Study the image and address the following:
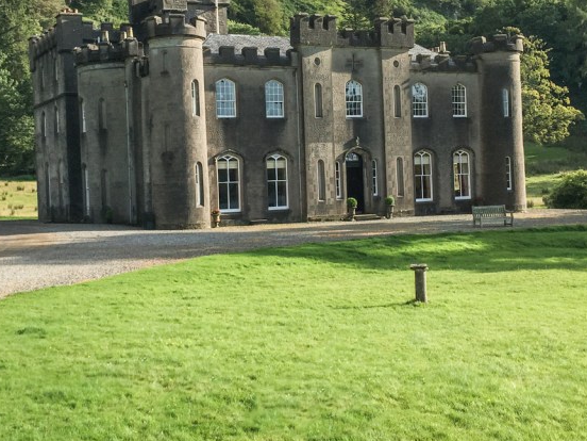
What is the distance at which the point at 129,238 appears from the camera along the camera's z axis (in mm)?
26542

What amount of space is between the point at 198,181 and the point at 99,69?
7852 millimetres

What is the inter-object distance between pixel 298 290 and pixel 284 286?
631 mm

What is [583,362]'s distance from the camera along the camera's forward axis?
1017 centimetres

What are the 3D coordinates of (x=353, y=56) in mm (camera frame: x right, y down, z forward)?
(2884, -7840, 35533)

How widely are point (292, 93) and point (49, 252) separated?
15481mm

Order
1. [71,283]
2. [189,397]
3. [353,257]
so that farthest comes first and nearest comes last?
[353,257]
[71,283]
[189,397]

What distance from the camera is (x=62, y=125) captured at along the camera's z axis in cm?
3765

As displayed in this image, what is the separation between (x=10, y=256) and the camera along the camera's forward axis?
22023 mm

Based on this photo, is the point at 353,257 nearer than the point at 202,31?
Yes

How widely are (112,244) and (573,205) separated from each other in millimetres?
25362

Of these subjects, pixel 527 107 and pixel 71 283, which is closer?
pixel 71 283

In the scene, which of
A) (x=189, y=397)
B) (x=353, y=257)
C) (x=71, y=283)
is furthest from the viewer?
(x=353, y=257)

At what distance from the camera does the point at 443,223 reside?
30787 millimetres

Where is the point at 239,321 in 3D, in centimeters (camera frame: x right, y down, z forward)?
(-90, 167, 1268)

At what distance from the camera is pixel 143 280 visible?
16807 mm

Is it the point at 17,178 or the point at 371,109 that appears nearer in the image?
the point at 371,109

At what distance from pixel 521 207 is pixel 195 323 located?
28705mm

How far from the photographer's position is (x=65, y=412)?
27.7 feet

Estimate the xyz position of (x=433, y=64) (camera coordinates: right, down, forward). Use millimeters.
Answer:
(7051, -7864, 37439)

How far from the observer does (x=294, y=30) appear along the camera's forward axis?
34.4 meters

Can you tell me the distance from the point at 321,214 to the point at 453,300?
2055 centimetres

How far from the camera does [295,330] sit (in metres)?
12.0
